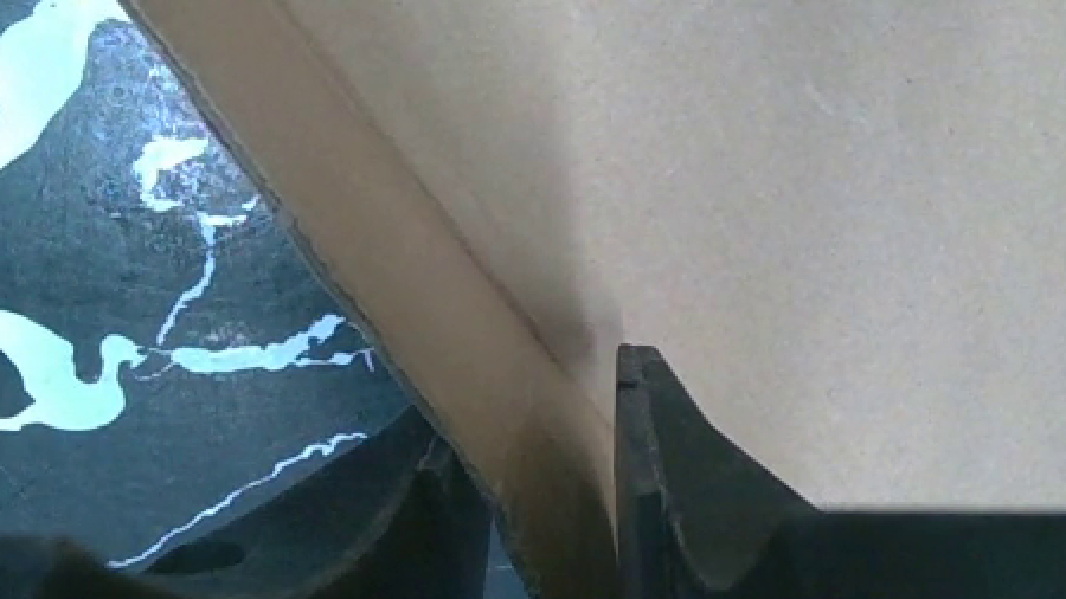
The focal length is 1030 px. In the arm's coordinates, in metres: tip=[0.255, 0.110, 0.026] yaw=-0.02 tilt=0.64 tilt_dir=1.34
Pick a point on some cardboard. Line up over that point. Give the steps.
Cardboard: pixel (948, 46)
Where the gripper would land: (540, 335)
Error right in the picture ≈ 0.064 m
Error up in the picture ≈ 0.044 m
Picture right, in the arm's axes = (cos(yaw), sin(yaw)) = (cos(-0.02), sin(-0.02)) = (1.000, -0.020)
Picture up, in the arm's axes = (-sin(yaw), cos(yaw)) = (0.020, 1.000)
Move = error right × picture right + error up × picture up = 0.064 × (1.000, -0.020) + 0.044 × (0.020, 1.000) = (0.065, 0.043) m
New position = tip + move = (0.255, 0.110) + (0.065, 0.043) = (0.320, 0.153) m
Length of the move = √(0.065² + 0.043²) = 0.078 m
Already lined up (within 0.02 m)? 0.078 ≥ 0.02, so no
